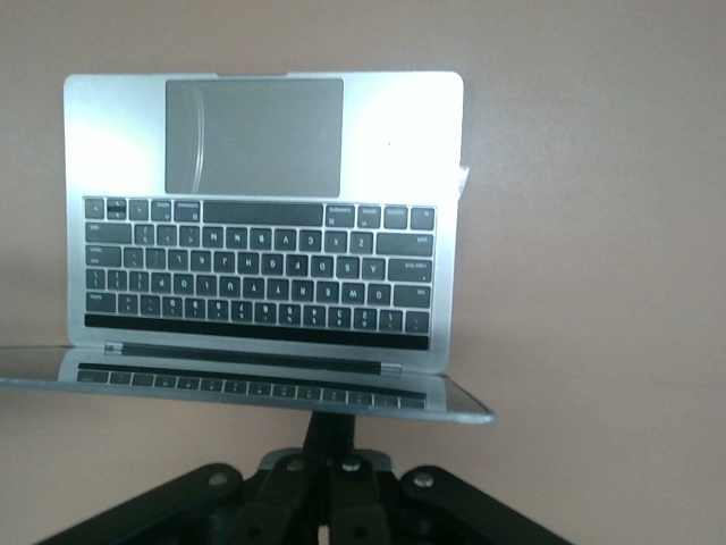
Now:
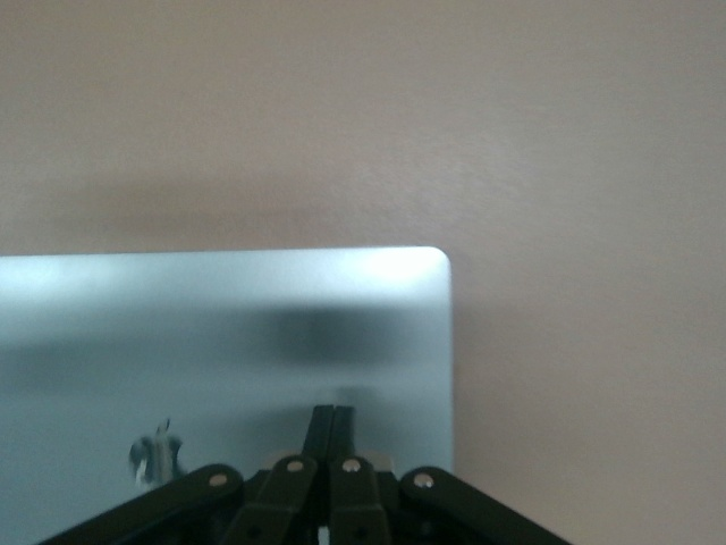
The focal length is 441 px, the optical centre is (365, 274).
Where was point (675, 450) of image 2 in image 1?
[623, 234]
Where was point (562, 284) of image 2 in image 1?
[546, 106]
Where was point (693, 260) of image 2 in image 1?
[647, 91]
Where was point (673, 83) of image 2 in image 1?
out of view
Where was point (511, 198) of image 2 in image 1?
[512, 41]
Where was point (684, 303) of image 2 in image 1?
[638, 124]
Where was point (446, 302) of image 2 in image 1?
[459, 113]
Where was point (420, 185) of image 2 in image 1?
[446, 31]
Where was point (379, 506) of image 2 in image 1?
on the gripper
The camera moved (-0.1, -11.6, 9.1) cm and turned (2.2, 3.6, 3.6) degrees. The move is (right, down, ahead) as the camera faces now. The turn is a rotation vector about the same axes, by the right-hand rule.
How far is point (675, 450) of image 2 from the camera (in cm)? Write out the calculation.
Same point in image 1: (623, 234)
Lens distortion: small
Without the rotation = (623, 234) rotated by (-2.2, -3.6, -3.6) degrees = (584, 237)
Disparity in y = 237 - 450 = -213 px
Pixels from centre = 237 - 274 = -37 px
Depth = (focal length × move down - pixels from centre × move ahead) / disparity = (441 × (-11.6) - (-37) × 9.1) / (-213) = (-5115.6 - (-336.7)) / (-213) = -4778.9 / (-213) = 22.4 cm
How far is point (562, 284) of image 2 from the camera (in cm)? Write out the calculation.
Same point in image 1: (546, 106)
Lens distortion: small
Without the rotation = (546, 106) rotated by (-2.2, -3.6, -3.6) degrees = (502, 119)
Disparity in y = 119 - 284 = -165 px
Pixels from centre = 119 - 274 = -155 px
Depth = (focal length × move down - pixels from centre × move ahead) / disparity = (441 × (-11.6) - (-155) × 9.1) / (-165) = (-5115.6 - (-1410.5)) / (-165) = -3705.1 / (-165) = 22.5 cm
